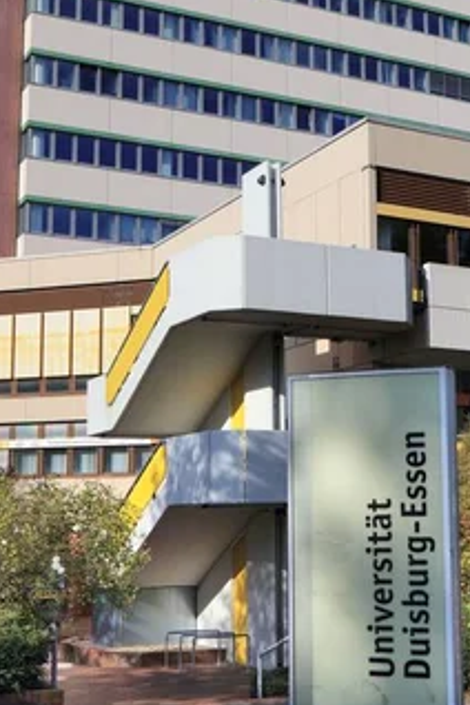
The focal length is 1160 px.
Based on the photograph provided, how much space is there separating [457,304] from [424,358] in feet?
4.21

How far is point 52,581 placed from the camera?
16.1 metres

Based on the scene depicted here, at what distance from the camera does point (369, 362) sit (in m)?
23.1

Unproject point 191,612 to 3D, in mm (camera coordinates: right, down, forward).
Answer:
(-898, 5446, 24405)

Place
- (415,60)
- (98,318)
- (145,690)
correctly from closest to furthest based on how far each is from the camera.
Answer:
(145,690) → (98,318) → (415,60)

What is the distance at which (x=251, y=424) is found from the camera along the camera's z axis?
22133mm

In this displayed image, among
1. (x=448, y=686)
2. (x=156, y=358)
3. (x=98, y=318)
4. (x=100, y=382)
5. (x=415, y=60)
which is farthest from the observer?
(x=415, y=60)

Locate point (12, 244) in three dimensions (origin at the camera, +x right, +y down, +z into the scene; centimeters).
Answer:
(-955, -462, 5024)

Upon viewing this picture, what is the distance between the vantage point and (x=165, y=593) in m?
24.3

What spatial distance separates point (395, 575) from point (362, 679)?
2.11 feet

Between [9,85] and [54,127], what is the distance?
3.29m

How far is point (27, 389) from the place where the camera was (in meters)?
44.8

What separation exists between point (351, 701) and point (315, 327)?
14.4 metres

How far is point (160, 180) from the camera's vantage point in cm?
5044

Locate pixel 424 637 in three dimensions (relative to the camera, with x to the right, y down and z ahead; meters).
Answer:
(1.10, 1.65, 6.72)

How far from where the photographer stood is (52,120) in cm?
4954

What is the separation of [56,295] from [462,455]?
86.8 feet

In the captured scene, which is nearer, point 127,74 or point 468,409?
point 468,409

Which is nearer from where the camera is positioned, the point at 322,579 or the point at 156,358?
the point at 322,579

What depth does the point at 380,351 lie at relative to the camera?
76.3ft

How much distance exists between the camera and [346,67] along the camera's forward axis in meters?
56.0

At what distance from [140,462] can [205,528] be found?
21585mm

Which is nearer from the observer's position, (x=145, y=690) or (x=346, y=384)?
(x=346, y=384)
